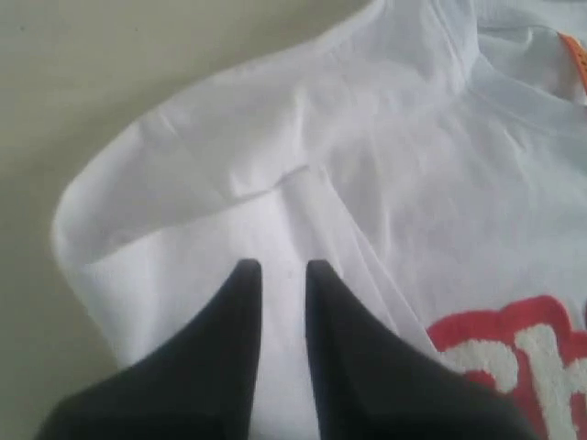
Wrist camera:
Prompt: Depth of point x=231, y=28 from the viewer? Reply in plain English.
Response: Looks like 206 mm.

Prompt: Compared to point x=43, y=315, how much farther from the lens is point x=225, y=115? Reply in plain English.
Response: Around 31 mm, I think.

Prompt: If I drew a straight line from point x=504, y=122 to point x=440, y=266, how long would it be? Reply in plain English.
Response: About 81 mm, straight-line.

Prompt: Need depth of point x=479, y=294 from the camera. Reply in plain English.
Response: Roughly 205 mm.

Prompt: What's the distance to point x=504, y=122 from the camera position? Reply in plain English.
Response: Looks like 225 mm.

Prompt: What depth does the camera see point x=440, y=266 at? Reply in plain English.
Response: Around 203 mm.

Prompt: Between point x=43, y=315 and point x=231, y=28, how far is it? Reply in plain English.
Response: approx 141 mm

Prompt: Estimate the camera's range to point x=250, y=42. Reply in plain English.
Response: Its depth is about 207 mm.

